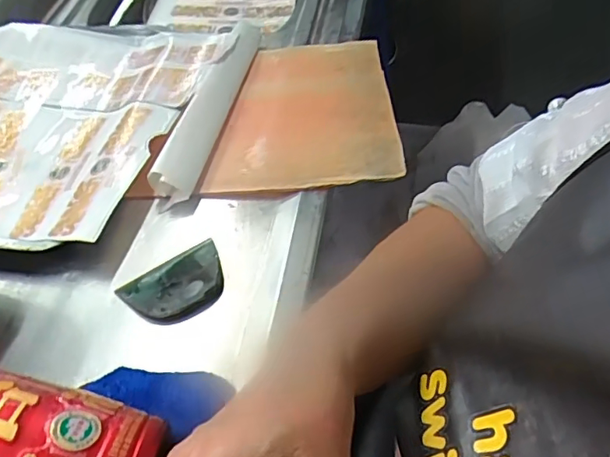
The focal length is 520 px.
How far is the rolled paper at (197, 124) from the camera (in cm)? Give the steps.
Endpoints: (250, 24), (163, 197)
True size ≈ 20.4 cm
Size in pixels = √((250 - 163)² + (197 - 24)²) = 194 px
Depth = focal length · true size / size in pixels = 520 · 20.4 / 194 = 54.7 cm
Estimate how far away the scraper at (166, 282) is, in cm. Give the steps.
Endpoints: (121, 300), (216, 248)
True size ≈ 9.0 cm
Size in pixels = √((216 - 121)² + (300 - 248)²) = 108 px
Depth = focal length · true size / size in pixels = 520 · 9.0 / 108 = 43.3 cm
